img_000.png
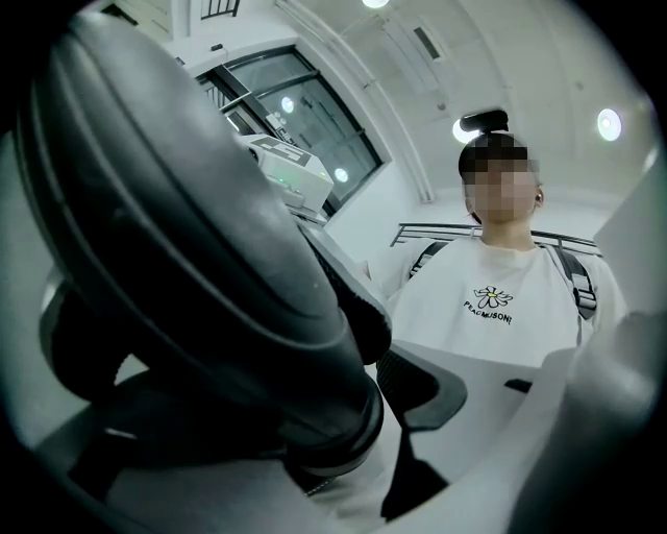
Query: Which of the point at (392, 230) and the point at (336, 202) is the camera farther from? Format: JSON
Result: {"result": "point at (392, 230)"}
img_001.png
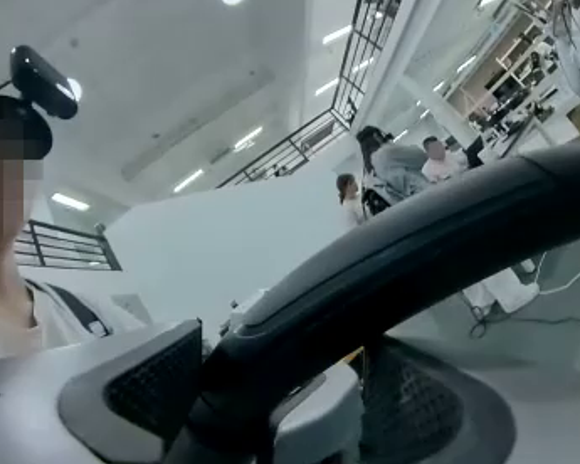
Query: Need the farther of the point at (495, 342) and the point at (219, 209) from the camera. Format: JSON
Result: {"result": "point at (219, 209)"}
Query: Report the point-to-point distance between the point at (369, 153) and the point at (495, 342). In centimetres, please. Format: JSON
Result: {"result_cm": 153}
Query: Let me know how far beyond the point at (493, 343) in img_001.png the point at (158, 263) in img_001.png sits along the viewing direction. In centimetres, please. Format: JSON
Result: {"result_cm": 288}
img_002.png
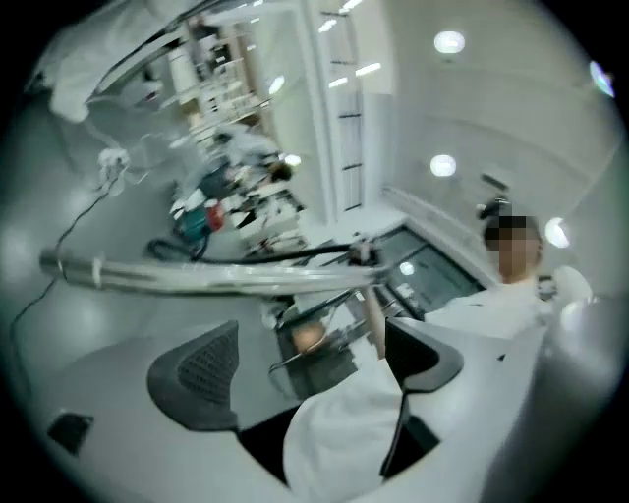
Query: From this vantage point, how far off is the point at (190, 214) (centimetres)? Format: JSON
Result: {"result_cm": 121}
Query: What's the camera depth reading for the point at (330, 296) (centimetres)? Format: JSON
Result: {"result_cm": 338}
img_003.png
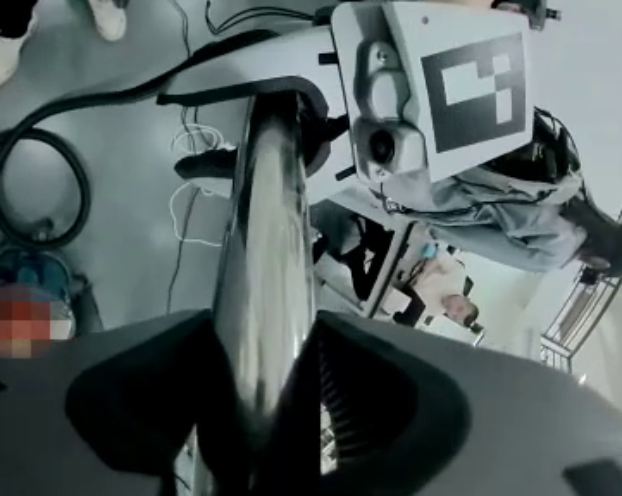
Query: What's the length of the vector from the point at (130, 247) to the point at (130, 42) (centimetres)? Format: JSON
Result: {"result_cm": 88}
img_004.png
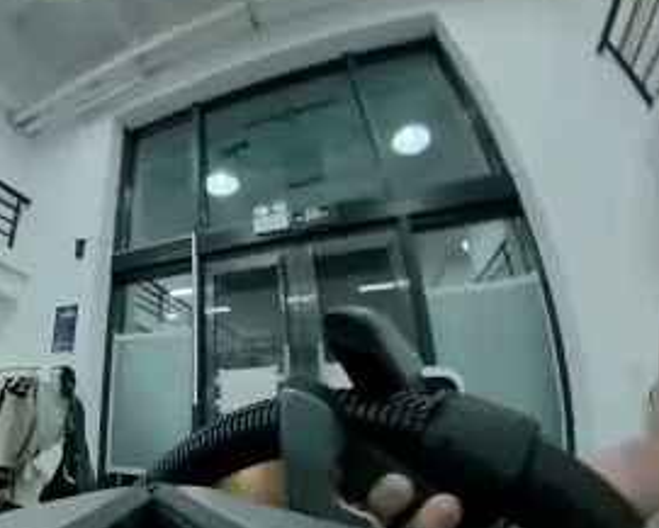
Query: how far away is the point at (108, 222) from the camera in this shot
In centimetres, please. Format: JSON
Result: {"result_cm": 337}
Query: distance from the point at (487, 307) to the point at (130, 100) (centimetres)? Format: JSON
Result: {"result_cm": 419}
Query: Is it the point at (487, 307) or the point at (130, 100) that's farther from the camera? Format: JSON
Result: {"result": "point at (130, 100)"}
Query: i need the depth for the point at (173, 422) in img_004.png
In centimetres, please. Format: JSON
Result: {"result_cm": 276}
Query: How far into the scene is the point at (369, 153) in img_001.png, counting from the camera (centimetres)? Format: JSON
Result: {"result_cm": 176}
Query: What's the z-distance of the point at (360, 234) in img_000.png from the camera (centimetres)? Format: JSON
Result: {"result_cm": 321}
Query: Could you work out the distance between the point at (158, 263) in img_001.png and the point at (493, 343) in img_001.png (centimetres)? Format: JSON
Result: {"result_cm": 462}
